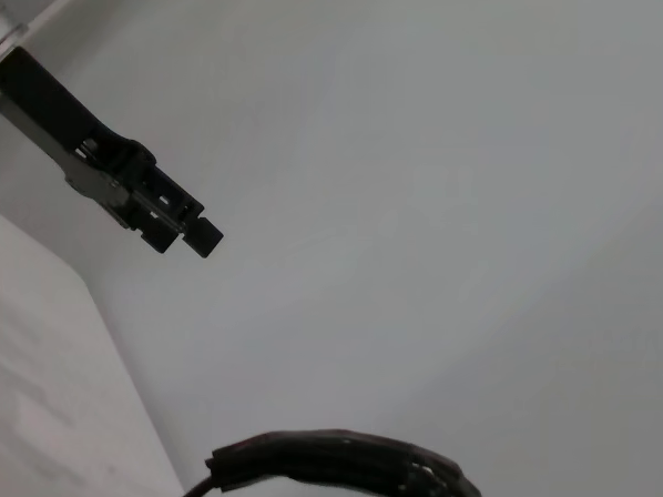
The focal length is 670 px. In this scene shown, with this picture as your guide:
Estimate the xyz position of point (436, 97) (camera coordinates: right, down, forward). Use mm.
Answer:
(98, -141, 627)

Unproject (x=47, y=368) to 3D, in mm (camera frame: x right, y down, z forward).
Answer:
(-219, 93, 525)

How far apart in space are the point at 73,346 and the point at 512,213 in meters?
0.395

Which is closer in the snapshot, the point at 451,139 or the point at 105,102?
the point at 451,139

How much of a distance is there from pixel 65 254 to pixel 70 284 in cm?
7.7

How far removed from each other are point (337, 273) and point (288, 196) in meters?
0.114

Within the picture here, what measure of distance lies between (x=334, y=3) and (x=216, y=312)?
0.377 metres

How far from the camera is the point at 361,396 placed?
51.6 cm

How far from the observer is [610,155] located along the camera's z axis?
51.2 cm

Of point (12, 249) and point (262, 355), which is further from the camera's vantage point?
point (12, 249)

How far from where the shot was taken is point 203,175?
0.743 m

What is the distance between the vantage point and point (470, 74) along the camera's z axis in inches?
24.33

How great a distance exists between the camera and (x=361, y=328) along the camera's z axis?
546mm

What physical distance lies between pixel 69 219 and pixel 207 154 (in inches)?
8.04

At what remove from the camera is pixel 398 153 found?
617 millimetres

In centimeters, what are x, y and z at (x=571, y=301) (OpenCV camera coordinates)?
(16.9, 3.7, 47.1)

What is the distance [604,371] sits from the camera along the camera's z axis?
43.8cm

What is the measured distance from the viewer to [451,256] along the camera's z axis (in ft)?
1.765

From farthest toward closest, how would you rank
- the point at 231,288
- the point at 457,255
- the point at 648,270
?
the point at 231,288
the point at 457,255
the point at 648,270

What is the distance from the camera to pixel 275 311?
60.0cm

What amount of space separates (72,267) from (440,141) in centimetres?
45.7

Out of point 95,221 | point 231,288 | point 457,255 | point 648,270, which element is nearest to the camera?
point 648,270

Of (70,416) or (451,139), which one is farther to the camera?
(451,139)
